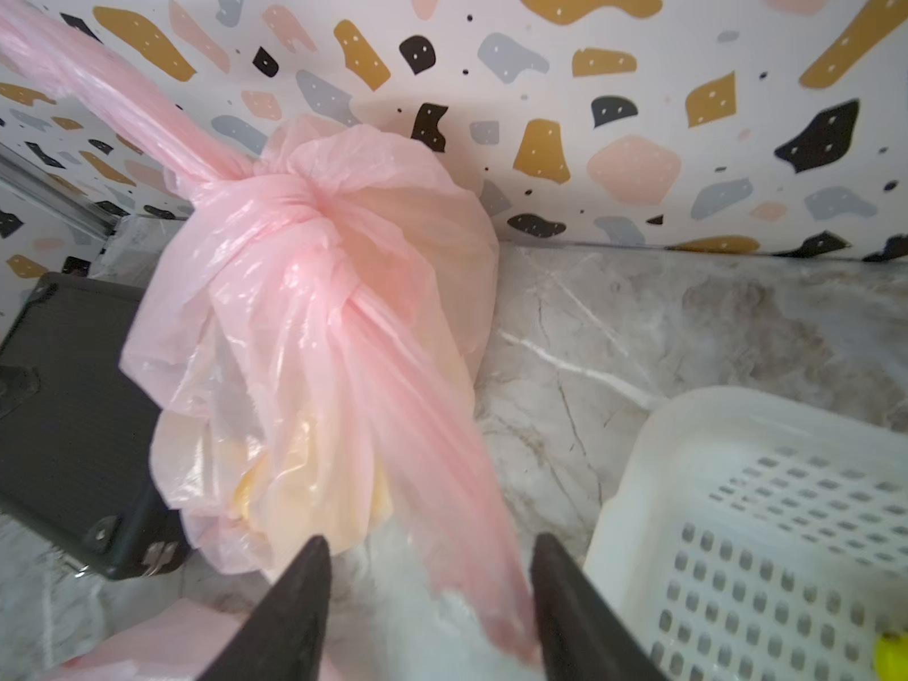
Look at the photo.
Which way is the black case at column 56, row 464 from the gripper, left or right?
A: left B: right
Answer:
A
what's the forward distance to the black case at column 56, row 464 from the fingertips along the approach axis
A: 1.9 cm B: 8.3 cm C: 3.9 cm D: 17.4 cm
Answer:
D
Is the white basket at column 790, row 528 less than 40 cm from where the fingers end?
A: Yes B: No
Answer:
A
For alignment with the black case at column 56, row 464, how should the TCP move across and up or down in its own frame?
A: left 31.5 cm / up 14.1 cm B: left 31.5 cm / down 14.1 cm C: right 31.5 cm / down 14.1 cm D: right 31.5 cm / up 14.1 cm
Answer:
B
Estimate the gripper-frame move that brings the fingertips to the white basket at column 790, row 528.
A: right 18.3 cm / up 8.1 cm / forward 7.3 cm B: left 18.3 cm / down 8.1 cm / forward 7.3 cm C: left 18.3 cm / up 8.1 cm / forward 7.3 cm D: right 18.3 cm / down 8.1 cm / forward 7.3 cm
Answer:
D
